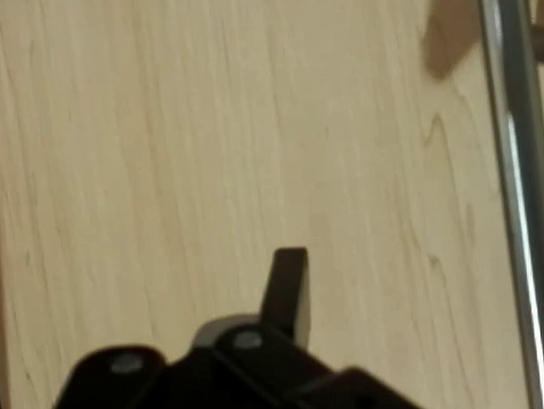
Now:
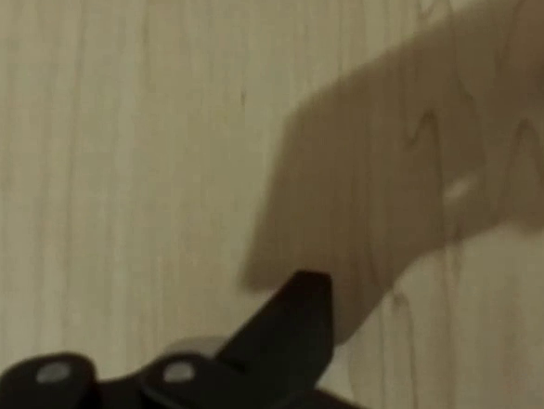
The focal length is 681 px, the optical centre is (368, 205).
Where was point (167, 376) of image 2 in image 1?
on the gripper
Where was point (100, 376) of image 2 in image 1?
on the gripper
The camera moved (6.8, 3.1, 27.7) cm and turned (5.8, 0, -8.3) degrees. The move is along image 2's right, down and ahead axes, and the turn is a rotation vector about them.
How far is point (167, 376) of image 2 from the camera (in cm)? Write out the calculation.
Same point in image 1: it moves with the camera, so can't triangulate
Estimated depth ≈ 10.4 cm
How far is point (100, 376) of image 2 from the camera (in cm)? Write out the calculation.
Same point in image 1: it moves with the camera, so can't triangulate
Estimated depth ≈ 10.4 cm
